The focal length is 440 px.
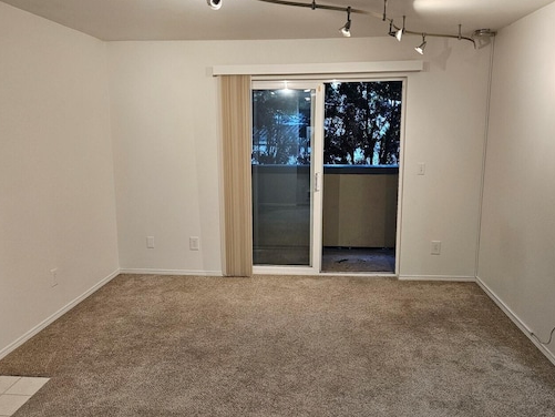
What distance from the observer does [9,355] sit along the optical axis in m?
2.91

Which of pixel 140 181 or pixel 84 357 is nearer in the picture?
pixel 84 357

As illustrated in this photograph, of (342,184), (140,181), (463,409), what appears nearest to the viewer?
(463,409)

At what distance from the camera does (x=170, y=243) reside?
445 centimetres

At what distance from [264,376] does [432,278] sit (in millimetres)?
2300

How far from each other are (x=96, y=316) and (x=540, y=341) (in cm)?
321

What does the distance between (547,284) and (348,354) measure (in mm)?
1357

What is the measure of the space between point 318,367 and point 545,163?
1966mm

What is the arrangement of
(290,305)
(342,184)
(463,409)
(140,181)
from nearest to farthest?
(463,409), (290,305), (140,181), (342,184)

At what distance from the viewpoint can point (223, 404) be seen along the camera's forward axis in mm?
2370

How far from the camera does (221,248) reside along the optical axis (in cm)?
441

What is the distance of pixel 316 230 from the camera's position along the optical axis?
4.39 m

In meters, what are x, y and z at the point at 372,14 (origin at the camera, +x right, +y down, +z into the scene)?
(0.66, -1.34, 3.03)

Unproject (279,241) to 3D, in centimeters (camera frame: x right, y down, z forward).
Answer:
(2, 33, 453)

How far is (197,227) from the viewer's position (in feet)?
14.4

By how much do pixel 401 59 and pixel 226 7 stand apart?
1.77 metres

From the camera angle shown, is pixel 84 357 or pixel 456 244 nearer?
pixel 84 357

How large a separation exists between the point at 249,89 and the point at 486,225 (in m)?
2.49

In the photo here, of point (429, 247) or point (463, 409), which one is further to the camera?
point (429, 247)

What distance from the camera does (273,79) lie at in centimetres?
413

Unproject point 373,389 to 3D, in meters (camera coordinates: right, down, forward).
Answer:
(0.54, 1.02, 2.48)

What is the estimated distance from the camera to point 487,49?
381cm

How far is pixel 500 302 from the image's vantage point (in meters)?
3.59
